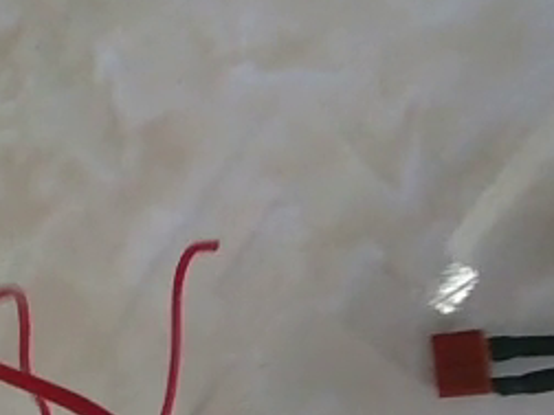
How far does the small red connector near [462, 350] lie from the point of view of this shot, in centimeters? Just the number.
17.8

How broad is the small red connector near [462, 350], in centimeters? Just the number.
1.1

